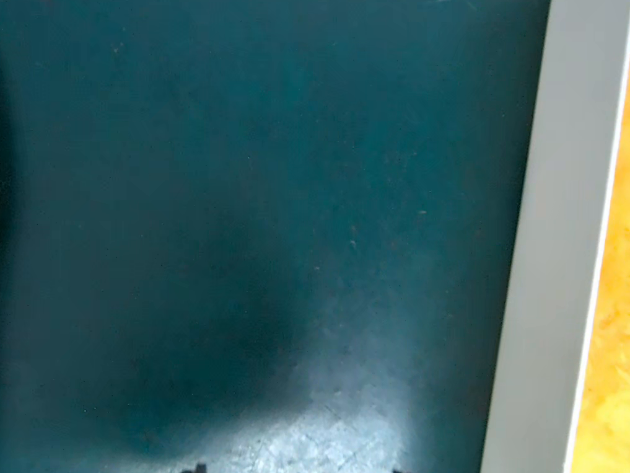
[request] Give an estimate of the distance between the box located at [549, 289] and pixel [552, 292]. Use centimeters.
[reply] 0.2 centimetres
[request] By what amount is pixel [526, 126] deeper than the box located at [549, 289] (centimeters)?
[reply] 2.5 centimetres
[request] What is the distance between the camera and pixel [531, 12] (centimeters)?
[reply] 14.7 centimetres
